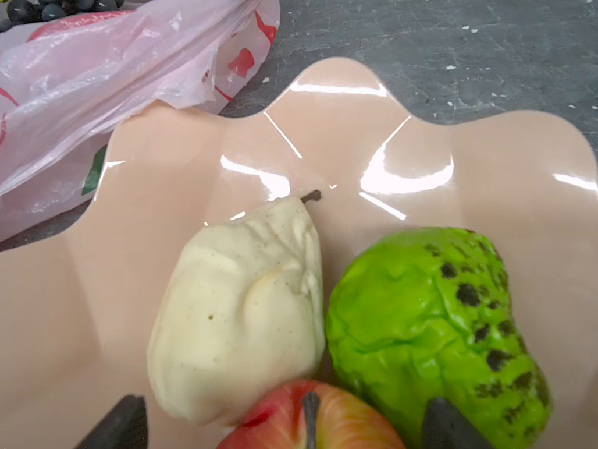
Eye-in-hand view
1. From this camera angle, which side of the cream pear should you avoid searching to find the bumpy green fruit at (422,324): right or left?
Left
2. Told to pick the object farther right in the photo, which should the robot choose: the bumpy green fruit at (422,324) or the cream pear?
The bumpy green fruit
